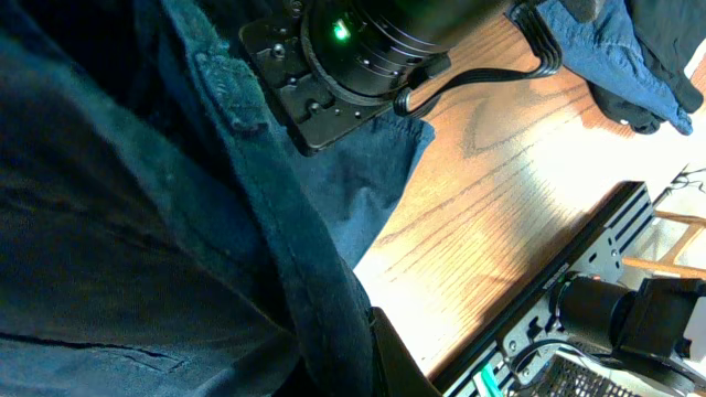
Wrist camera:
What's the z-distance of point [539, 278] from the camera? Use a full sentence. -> Seen from the camera, point [539, 278] lies at a depth of 399 millimeters.
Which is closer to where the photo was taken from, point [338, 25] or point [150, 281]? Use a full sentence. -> When point [338, 25] and point [150, 281] are compared by distance to the camera, the closer is point [338, 25].
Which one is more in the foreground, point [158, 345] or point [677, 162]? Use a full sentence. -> Between point [158, 345] and point [677, 162], the one more in the foreground is point [158, 345].
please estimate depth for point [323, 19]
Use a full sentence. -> Point [323, 19] lies at roughly 143 millimeters from the camera.
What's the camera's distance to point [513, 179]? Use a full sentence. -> In this image, the depth of point [513, 179] is roughly 381 millimeters.
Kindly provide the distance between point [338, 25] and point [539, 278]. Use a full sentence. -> From point [338, 25] to point [539, 278] it is 372 millimeters.
